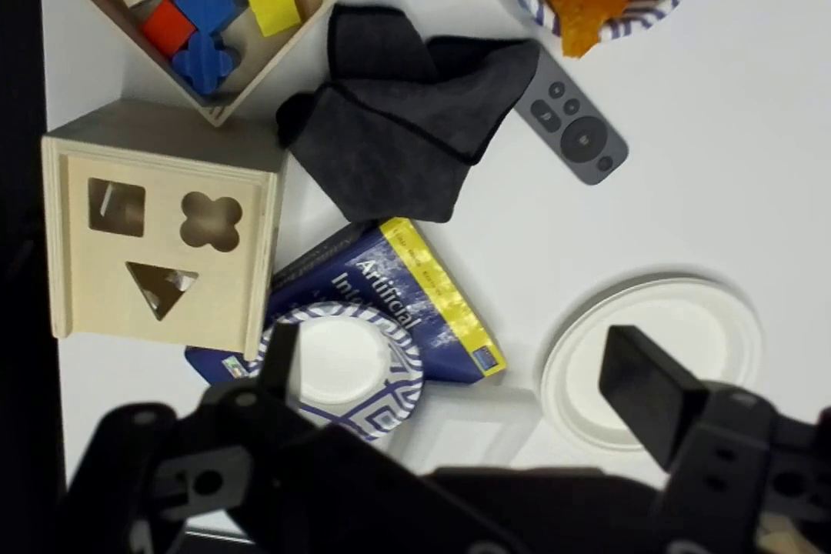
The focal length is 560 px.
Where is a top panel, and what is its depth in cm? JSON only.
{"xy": [162, 248], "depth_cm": 37.4}
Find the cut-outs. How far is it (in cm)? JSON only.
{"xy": [117, 208], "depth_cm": 39.9}
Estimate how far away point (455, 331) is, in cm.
50.3
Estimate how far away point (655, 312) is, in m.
0.544
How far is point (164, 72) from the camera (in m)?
0.394
